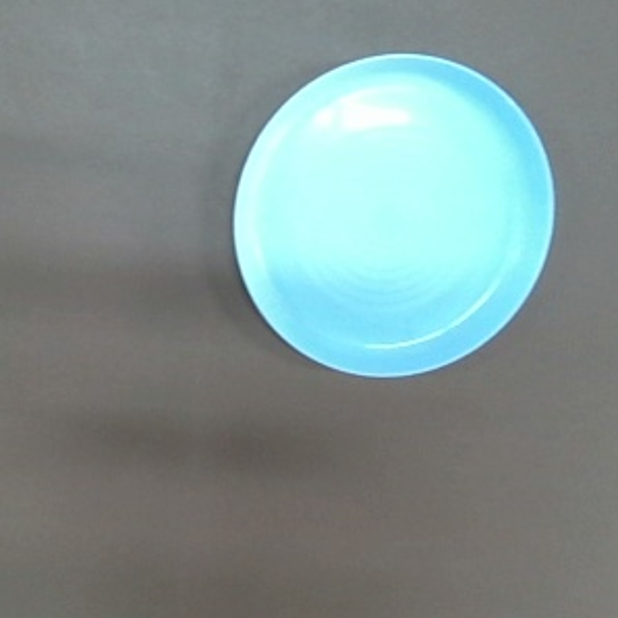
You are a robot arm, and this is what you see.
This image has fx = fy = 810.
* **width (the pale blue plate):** 18.6 cm.
